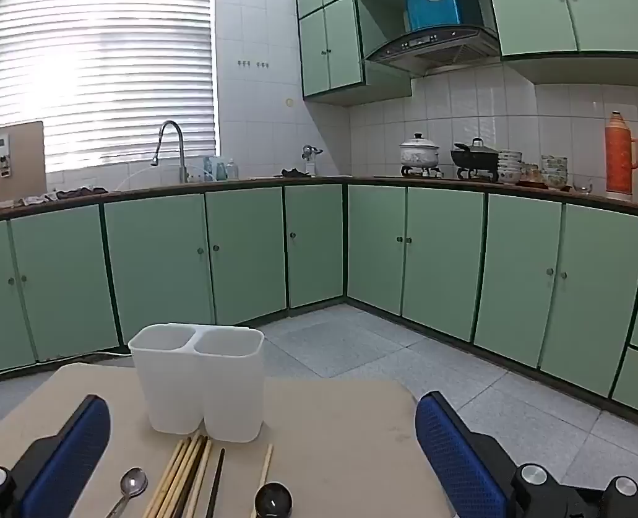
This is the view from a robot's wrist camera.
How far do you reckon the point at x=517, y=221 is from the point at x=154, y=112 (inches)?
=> about 79.7 in
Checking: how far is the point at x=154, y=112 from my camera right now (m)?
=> about 2.025 m
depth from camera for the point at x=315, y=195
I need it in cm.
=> about 215.6 cm
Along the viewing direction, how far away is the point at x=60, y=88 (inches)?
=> about 64.7 in
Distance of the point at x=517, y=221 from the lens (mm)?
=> about 1424 mm
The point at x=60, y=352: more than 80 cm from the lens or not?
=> yes
